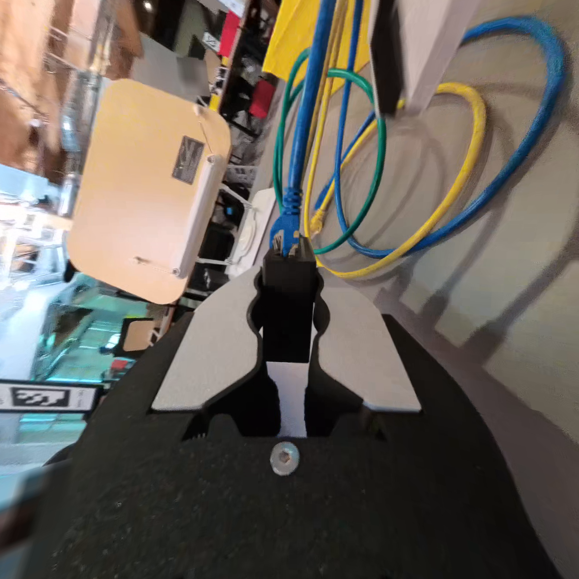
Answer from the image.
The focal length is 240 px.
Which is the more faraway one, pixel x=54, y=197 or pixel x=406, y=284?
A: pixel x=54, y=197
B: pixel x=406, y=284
A: pixel x=54, y=197
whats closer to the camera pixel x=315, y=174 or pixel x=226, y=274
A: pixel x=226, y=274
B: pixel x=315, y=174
B: pixel x=315, y=174
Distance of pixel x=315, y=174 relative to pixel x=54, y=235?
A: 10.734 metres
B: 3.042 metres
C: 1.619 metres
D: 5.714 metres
D: 5.714 metres
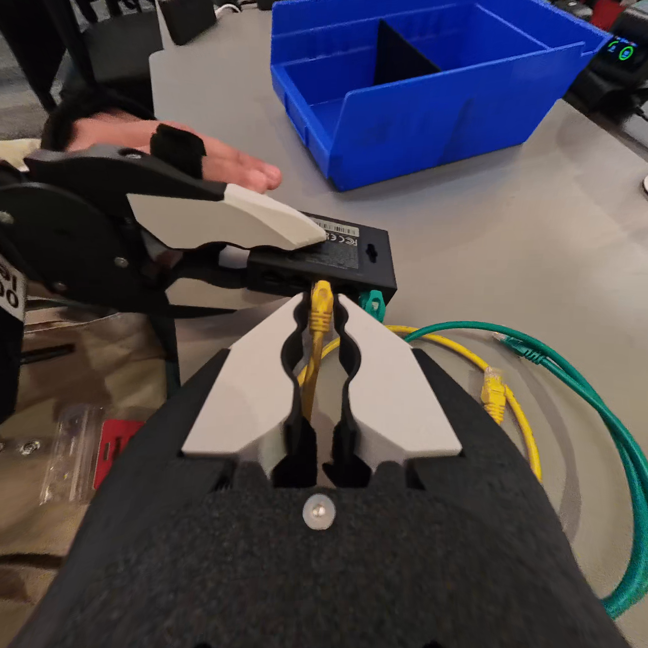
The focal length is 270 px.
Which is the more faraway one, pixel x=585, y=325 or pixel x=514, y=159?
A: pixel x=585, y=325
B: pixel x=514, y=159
B: pixel x=514, y=159
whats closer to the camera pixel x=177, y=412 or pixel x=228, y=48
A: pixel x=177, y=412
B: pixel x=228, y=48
A: pixel x=177, y=412
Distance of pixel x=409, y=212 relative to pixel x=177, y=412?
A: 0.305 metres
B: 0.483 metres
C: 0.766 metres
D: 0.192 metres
A: 0.305 metres
